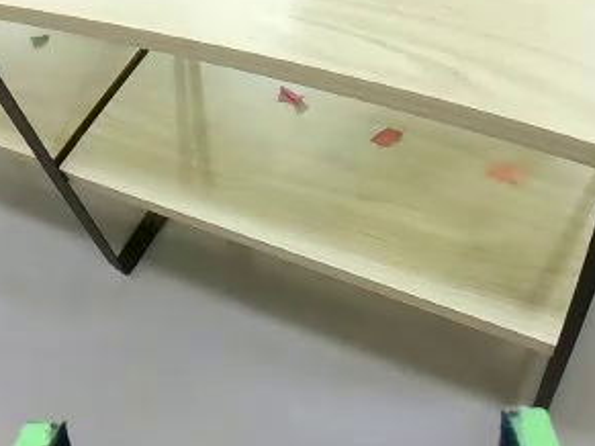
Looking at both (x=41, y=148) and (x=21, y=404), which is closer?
(x=41, y=148)

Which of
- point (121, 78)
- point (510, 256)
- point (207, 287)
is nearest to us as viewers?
point (510, 256)

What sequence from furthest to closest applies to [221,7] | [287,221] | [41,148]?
[41,148] > [287,221] > [221,7]

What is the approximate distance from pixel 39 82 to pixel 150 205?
7.35 inches

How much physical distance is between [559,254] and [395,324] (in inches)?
7.82

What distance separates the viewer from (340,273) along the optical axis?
477 mm

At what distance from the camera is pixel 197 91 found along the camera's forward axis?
0.58 metres

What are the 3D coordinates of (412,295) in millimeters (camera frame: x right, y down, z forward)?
(72, 45, 456)

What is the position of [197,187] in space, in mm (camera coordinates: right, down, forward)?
(-72, -26, 530)

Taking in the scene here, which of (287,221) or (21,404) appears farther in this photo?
(21,404)

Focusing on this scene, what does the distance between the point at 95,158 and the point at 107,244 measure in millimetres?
114

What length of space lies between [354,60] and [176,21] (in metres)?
0.10

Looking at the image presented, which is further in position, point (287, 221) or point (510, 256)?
point (287, 221)

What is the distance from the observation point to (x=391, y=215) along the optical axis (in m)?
0.49

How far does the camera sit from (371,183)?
19.93 inches

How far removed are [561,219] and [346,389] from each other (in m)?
0.23

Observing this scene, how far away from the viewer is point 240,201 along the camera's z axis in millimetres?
516

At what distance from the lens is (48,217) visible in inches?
29.36

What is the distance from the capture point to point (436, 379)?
0.59 meters

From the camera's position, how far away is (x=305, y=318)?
2.086ft

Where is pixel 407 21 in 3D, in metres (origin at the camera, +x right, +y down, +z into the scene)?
(0.051, -0.093, 0.330)

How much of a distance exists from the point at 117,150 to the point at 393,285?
0.24m

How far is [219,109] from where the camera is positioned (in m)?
0.57
